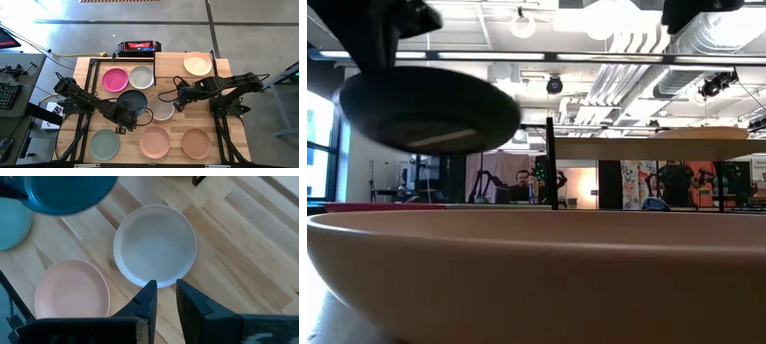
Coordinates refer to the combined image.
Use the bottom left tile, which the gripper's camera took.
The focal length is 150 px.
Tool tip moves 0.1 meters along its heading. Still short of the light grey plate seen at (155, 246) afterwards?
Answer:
yes
